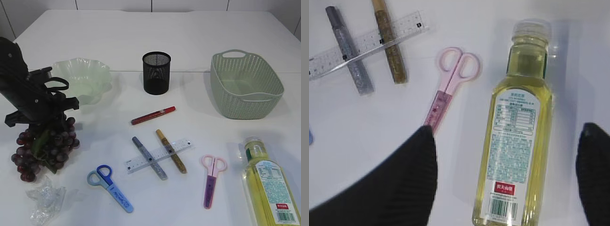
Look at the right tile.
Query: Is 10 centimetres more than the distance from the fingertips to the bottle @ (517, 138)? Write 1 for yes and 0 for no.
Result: 0
